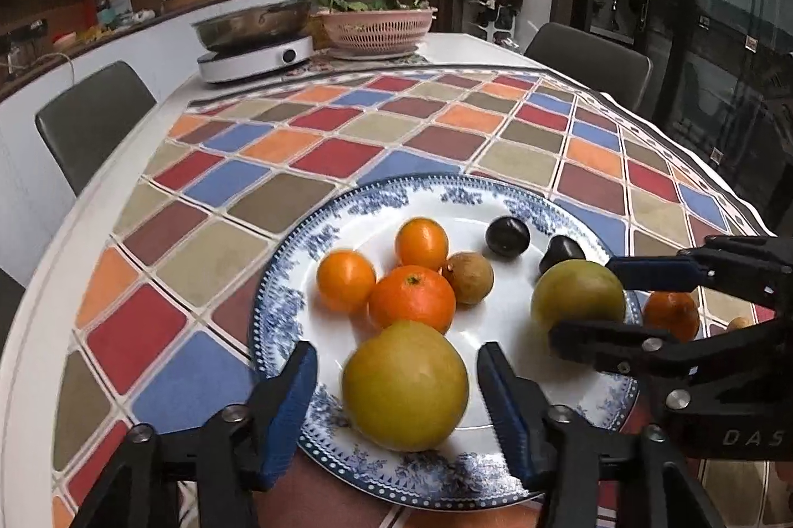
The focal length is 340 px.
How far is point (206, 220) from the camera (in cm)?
24.2
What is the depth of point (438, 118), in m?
0.367
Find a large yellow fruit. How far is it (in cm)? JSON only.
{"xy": [405, 379], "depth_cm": 10.7}
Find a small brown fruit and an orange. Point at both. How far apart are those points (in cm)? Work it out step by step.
Small brown fruit: at (467, 272), depth ≈ 17.0 cm
Orange: at (417, 294), depth ≈ 14.5 cm
Difference across the image ≈ 2.8 cm
Depth difference = 17.0 − 14.5 = 2.5 cm
Total distance = √(difference across the image² + depth difference²) = √(2.8² + 2.5²) = 3.8 cm
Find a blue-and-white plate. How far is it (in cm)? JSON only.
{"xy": [467, 474], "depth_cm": 11.3}
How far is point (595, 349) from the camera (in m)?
0.107
